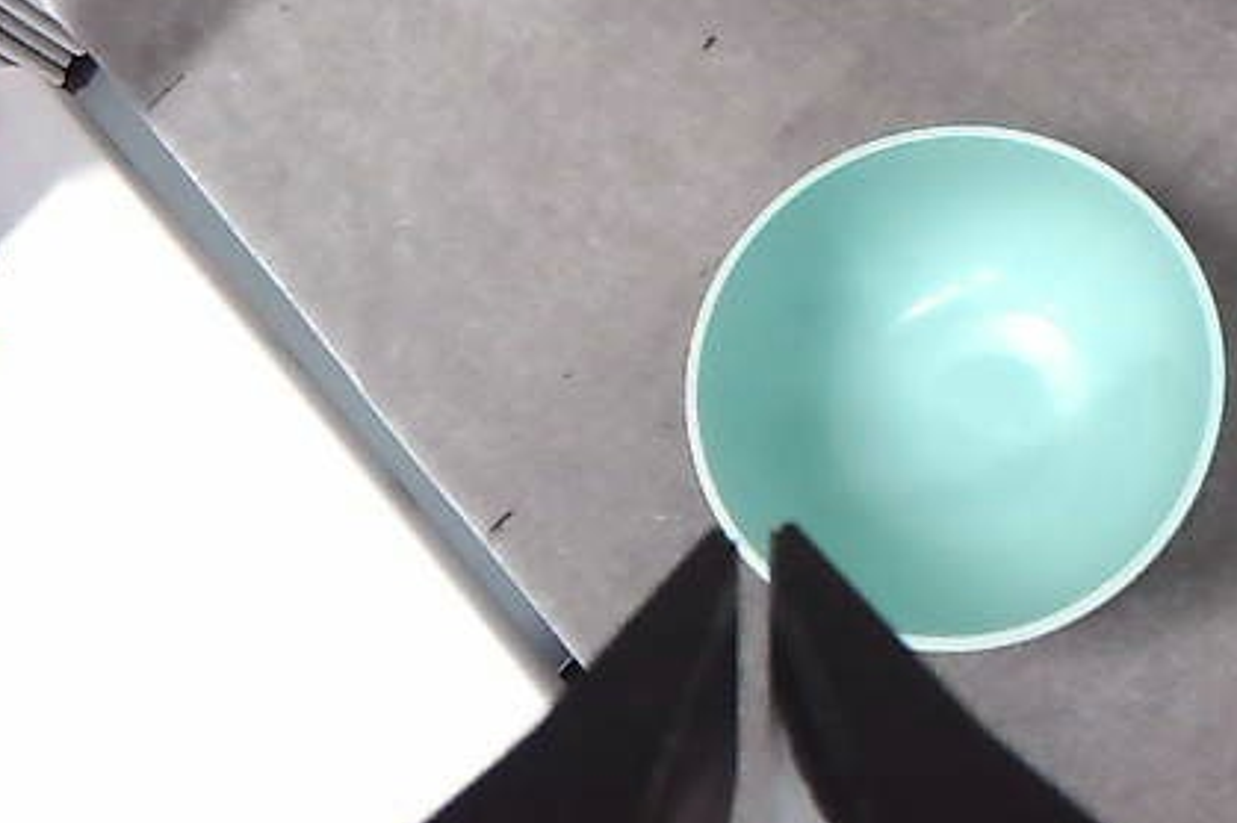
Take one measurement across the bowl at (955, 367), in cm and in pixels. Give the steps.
Actual size ≈ 12.1 cm
Opposite edges: (721, 269), (1194, 491)
Size in pixels = √((1194 − 721)² + (491 − 269)²) = 523 px
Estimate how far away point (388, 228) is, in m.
0.43
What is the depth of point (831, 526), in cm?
33.1
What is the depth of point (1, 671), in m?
0.42
